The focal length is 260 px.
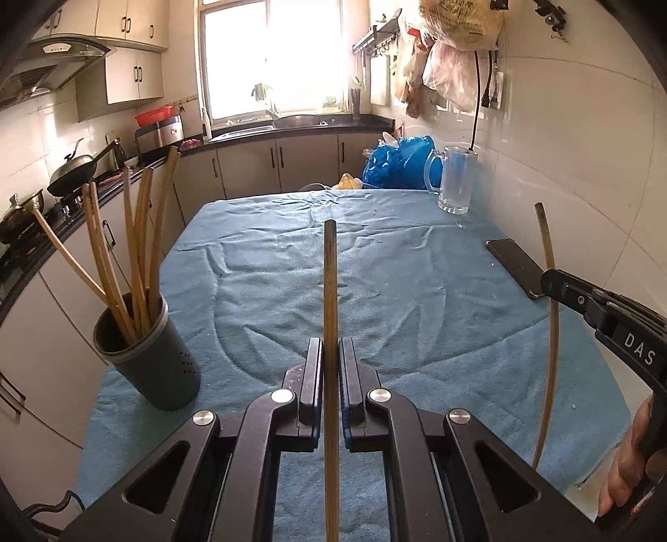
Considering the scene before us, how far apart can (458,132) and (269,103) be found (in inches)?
53.52

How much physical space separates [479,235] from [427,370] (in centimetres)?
34.7

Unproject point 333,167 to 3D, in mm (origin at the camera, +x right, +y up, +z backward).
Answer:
(8, 678, -1464)

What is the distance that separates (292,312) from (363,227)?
0.791ft

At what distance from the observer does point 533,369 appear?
0.221 meters

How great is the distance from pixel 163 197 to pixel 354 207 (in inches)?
17.13

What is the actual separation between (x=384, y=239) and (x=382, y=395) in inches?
15.26

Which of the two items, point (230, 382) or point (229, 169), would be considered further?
point (229, 169)

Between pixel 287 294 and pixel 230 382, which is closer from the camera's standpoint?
pixel 230 382

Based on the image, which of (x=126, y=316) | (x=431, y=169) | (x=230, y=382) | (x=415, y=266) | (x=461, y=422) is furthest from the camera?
(x=431, y=169)

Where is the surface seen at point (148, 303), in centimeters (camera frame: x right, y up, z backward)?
(-16.4, -2.2, -18.5)

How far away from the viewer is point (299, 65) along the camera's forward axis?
148.0 cm

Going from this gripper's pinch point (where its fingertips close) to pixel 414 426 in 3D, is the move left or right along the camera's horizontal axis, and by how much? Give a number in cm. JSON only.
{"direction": "right", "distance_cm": 2.4}

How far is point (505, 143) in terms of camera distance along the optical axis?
51.0 cm

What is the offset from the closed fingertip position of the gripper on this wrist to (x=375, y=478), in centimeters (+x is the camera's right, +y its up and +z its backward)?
(3.6, -12.8, -2.9)

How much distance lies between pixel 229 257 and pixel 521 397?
1.512 feet

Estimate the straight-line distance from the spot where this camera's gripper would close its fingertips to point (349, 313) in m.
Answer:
0.181

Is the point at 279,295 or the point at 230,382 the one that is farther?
the point at 279,295

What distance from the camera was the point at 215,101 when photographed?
5.199 ft

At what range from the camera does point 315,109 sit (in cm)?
171.7

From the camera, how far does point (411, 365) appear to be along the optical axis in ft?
0.816

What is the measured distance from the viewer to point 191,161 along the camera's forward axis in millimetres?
1311

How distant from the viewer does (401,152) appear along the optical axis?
2.547 ft

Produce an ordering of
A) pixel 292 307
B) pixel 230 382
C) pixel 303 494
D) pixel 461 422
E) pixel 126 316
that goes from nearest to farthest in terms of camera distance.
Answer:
pixel 461 422 < pixel 303 494 < pixel 126 316 < pixel 230 382 < pixel 292 307

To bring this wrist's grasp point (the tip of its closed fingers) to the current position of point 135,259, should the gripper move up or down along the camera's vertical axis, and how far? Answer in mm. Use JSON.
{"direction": "up", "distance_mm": 51}

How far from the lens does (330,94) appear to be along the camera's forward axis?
1657 mm

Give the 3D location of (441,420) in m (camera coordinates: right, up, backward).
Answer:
(0.036, -0.046, -0.068)
